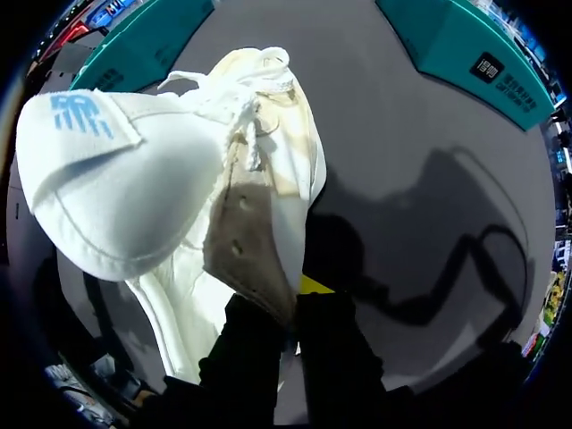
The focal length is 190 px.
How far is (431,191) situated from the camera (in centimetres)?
15.7

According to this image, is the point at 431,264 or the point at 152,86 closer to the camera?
the point at 431,264

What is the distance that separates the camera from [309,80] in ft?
0.612

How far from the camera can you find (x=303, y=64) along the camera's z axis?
7.53 inches

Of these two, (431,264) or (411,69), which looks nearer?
(431,264)

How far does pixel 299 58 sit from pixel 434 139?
196 mm

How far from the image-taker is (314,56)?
7.54 inches

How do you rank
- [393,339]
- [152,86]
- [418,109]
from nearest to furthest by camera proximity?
[393,339] < [418,109] < [152,86]

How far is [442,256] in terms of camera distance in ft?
0.481

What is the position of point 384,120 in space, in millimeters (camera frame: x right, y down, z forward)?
(102, -92, 171)

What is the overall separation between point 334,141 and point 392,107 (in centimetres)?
8.8

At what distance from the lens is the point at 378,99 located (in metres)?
0.175

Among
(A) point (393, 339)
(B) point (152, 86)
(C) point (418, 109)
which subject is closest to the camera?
(A) point (393, 339)

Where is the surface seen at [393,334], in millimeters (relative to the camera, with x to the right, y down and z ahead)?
(109, 136, 143)

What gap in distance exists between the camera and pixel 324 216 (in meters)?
0.168

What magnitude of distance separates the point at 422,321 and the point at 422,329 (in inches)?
0.48

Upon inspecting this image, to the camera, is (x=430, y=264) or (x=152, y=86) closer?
(x=430, y=264)

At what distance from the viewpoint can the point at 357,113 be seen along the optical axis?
17.5 cm

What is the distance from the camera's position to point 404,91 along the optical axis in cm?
17.2

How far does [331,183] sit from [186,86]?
255 millimetres

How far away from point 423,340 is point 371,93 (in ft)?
0.965

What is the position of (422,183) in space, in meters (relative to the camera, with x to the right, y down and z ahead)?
(0.135, -0.023, 0.159)

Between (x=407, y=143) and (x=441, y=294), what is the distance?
17.0cm
